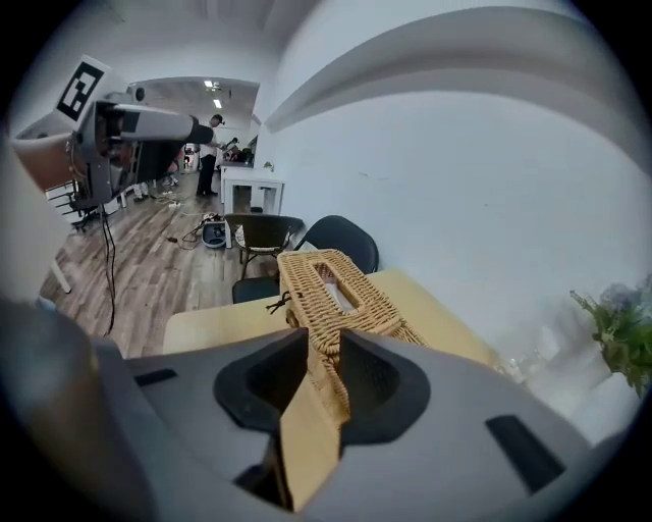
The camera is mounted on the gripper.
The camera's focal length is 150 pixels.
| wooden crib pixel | no wooden crib in view |
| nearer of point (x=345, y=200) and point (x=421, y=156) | point (x=421, y=156) |
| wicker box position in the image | (x=337, y=296) |
